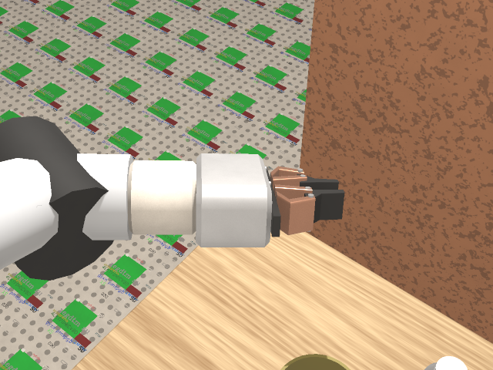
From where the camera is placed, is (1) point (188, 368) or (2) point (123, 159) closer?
(2) point (123, 159)

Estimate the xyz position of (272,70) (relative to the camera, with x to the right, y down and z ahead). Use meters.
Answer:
(0.100, -0.444, 2.535)

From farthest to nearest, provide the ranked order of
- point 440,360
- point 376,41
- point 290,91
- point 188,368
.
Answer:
point 290,91
point 376,41
point 188,368
point 440,360

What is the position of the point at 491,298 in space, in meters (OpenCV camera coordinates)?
(0.342, 0.159, 0.912)

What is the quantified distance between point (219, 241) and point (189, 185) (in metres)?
0.050

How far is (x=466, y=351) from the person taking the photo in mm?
726

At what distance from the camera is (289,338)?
737 mm

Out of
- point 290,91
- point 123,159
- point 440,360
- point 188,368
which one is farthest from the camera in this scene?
point 290,91

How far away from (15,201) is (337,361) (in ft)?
1.125

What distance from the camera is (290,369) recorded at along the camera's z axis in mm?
625

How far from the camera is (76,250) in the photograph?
0.513 meters

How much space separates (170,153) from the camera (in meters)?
2.240

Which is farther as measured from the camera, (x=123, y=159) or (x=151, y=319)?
(x=151, y=319)

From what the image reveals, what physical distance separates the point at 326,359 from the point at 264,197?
0.215 m

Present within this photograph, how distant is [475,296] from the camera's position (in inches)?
36.62

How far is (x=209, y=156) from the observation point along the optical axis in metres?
0.553

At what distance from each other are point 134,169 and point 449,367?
0.349 metres

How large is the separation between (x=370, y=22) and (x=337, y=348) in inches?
14.67

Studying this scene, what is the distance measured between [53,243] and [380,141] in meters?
0.501

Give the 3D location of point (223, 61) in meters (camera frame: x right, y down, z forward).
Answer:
(-0.093, -0.487, 2.572)

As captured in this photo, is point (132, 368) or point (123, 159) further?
point (132, 368)

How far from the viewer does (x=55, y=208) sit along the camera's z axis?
46.9cm

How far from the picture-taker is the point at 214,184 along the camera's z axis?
49.3 cm
